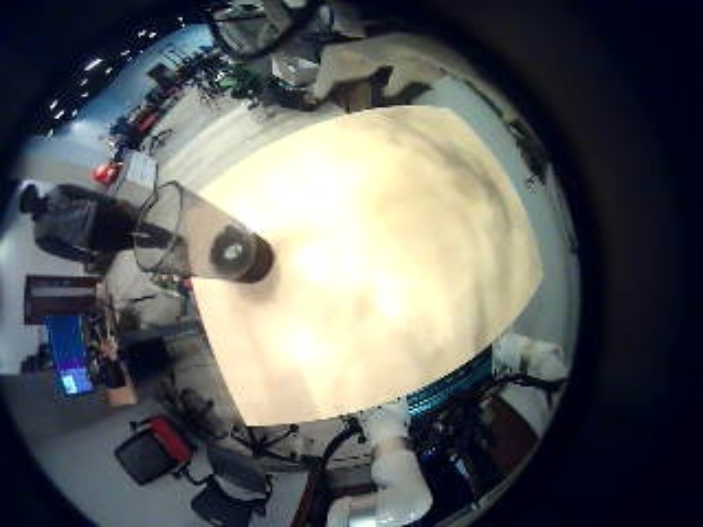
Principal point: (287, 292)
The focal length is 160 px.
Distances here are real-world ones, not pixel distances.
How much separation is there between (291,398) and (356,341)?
0.715 feet

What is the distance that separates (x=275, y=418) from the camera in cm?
38.1

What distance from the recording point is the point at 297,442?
1098 millimetres

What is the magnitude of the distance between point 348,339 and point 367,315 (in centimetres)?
6.6

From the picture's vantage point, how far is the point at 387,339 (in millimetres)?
307

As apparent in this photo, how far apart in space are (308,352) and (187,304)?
138.8cm

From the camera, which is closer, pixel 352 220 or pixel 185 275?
pixel 185 275

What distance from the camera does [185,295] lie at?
121.4cm

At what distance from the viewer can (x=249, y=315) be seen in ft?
1.312

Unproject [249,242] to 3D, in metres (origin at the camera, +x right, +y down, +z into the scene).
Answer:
(-0.065, -0.087, 0.278)

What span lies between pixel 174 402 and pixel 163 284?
142.3 cm

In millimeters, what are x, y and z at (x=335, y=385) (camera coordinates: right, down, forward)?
(112, 215, 339)

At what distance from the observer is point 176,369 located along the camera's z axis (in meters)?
1.459

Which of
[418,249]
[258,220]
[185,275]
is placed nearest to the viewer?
[185,275]

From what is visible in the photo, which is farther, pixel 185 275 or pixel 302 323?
pixel 302 323

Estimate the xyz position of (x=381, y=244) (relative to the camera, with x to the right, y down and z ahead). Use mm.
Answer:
(201, -101, 312)

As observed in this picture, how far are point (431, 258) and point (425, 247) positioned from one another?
0.028 metres

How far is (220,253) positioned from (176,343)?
1710 millimetres

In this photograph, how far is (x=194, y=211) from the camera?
0.160 meters

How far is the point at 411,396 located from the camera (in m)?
0.322

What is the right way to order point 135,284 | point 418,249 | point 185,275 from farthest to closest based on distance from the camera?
point 135,284
point 418,249
point 185,275

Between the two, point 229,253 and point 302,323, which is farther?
point 302,323

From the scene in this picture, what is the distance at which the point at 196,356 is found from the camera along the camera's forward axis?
1381 mm
